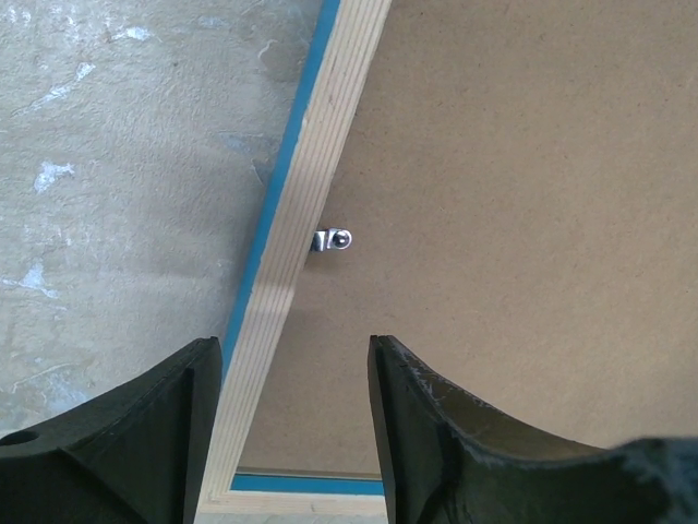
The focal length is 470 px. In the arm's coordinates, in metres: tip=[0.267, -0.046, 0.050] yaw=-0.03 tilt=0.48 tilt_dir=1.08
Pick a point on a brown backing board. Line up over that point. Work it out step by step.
Brown backing board: at (552, 195)
Where the gripper would land: (281, 305)
Gap right in the image ≈ 0.109 m
Gap up in the image ≈ 0.035 m
Image right, in the arm's axes = (cos(yaw), sin(yaw)) = (cos(-0.03), sin(-0.03)) = (1.000, -0.030)
Image up, in the arm's axes = (-sin(yaw), cos(yaw)) = (0.030, 1.000)
Move = gap right * image right + gap up * image up = 0.109 * (1.000, -0.030) + 0.035 * (0.030, 1.000) = (0.110, 0.032) m
Goal = tip + move = (0.267, -0.046) + (0.110, 0.032) = (0.377, -0.014) m
Length of the move = sqrt(0.110^2 + 0.032^2) = 0.115 m
Lined up before the move (within 0.02 m)? 0.115 >= 0.02, so no
